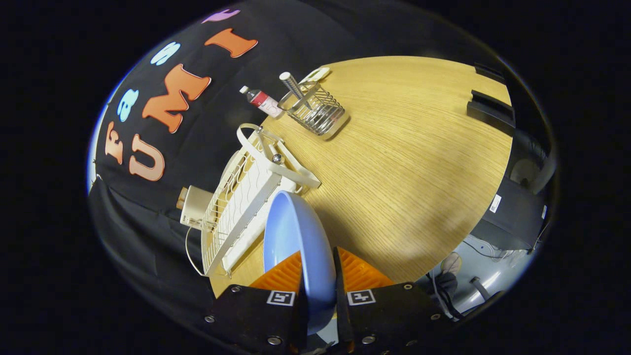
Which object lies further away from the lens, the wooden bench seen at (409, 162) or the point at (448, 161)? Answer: The wooden bench seen at (409, 162)
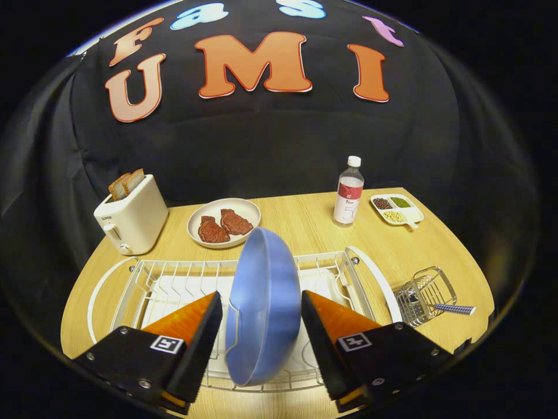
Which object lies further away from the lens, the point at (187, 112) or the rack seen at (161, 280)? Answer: The point at (187, 112)
